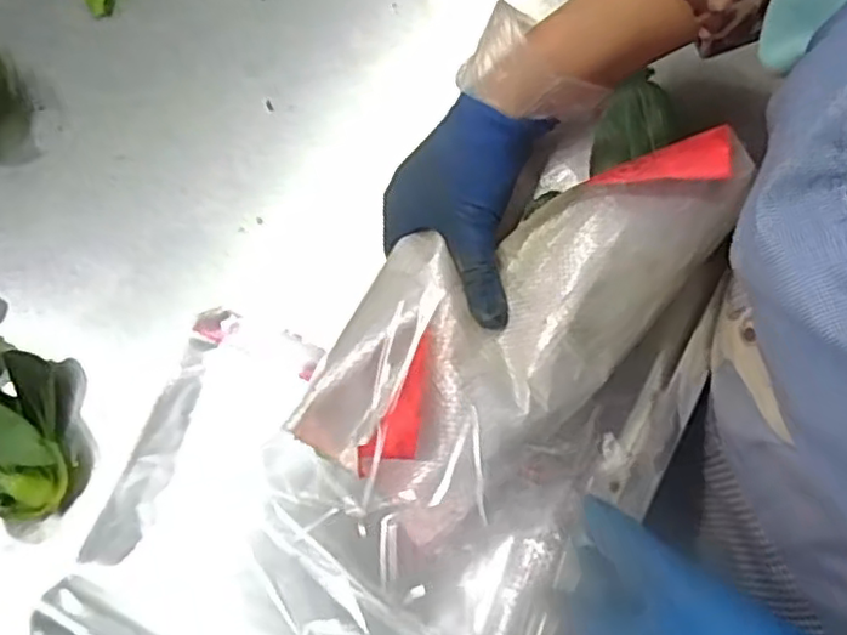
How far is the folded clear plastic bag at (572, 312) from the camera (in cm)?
41.3
